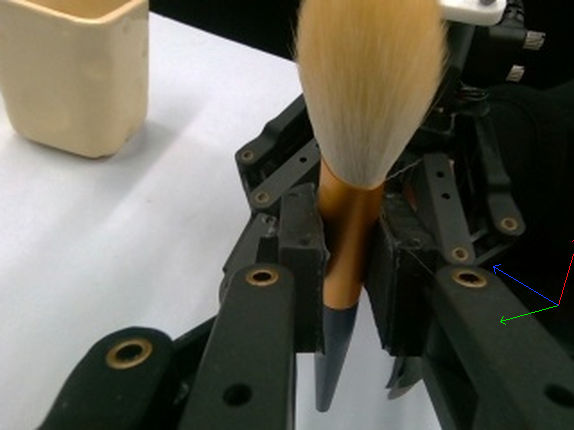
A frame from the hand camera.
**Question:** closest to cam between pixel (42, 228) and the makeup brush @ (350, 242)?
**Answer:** the makeup brush @ (350, 242)

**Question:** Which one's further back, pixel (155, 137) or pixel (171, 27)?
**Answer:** pixel (171, 27)

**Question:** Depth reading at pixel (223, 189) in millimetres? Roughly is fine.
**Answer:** 323 millimeters

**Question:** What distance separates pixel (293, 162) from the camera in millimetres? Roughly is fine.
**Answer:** 155 millimeters

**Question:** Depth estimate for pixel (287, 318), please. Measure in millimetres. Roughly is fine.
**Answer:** 63 millimeters

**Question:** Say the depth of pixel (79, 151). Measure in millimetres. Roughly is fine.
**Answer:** 299 millimeters

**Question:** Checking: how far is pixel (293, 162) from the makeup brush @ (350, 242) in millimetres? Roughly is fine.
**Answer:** 66 millimeters

